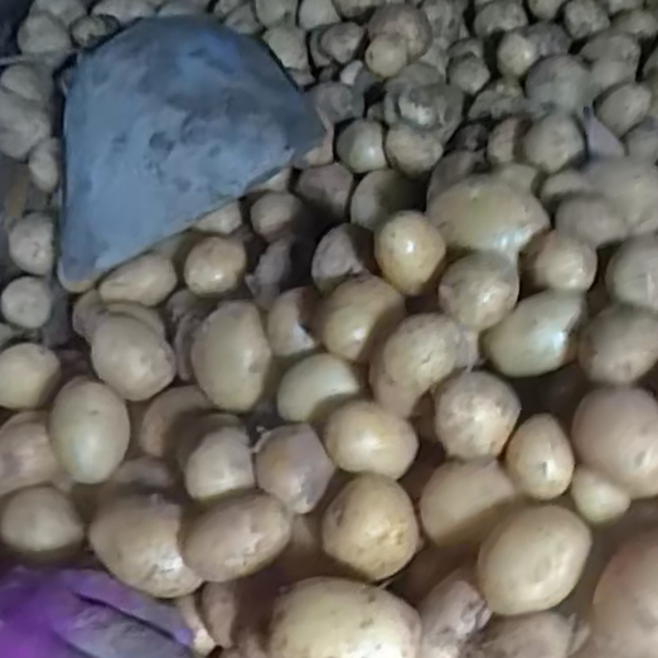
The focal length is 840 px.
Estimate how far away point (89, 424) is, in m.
0.43
